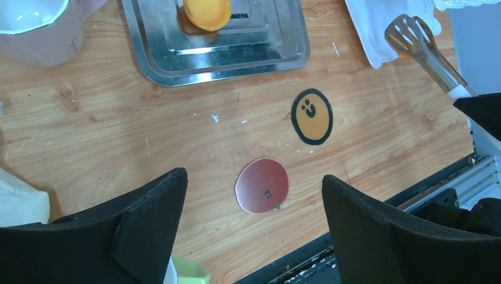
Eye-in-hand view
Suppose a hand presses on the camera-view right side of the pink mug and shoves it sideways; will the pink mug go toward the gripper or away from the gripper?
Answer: away from the gripper
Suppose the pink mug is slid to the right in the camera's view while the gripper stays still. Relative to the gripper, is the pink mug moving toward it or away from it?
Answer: toward it
